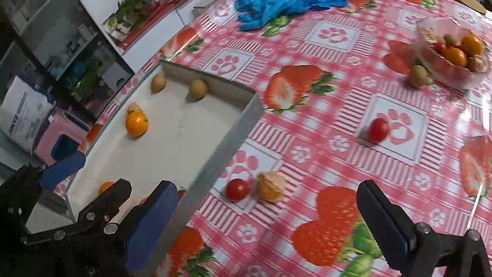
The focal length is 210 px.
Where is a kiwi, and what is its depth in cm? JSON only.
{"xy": [419, 76], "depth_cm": 20.3}
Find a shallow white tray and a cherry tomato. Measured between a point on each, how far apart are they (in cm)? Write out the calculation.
Shallow white tray: at (237, 128), depth ~ 21.4 cm
Cherry tomato: at (237, 189), depth ~ 18.9 cm
Difference across the image ~ 5.6 cm
Depth difference = 21.4 - 18.9 = 2.5 cm
Distance = sqrt(difference across the image**2 + depth difference**2) = sqrt(5.6**2 + 2.5**2) = 6.1 cm
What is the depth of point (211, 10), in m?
0.382
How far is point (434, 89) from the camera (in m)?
0.209
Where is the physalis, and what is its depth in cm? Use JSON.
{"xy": [271, 186], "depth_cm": 17.7}
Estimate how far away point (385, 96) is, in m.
0.223
